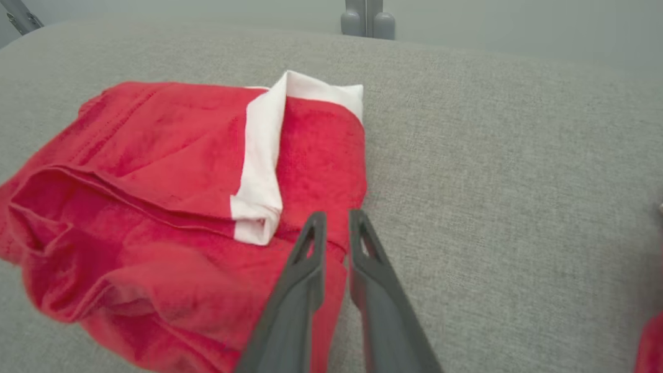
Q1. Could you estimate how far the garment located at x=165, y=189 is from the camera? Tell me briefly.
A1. Approximately 5.4 in.

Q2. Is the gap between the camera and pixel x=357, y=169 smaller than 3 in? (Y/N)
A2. N

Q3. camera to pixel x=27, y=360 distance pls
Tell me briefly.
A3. Its depth is about 6.0 in.

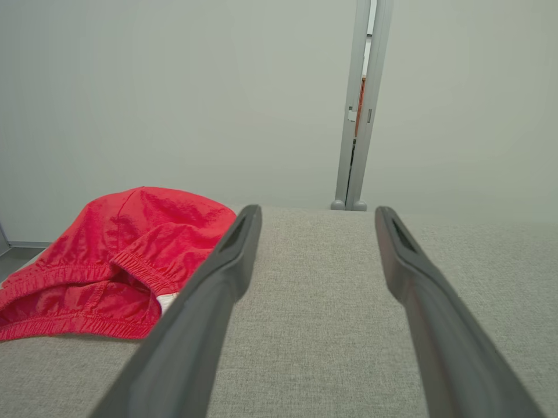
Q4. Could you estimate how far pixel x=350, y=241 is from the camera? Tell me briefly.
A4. Approximately 15.2 in.

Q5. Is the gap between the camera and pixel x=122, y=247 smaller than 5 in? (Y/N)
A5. N

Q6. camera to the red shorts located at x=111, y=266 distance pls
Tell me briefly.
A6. Its depth is about 11.0 in.

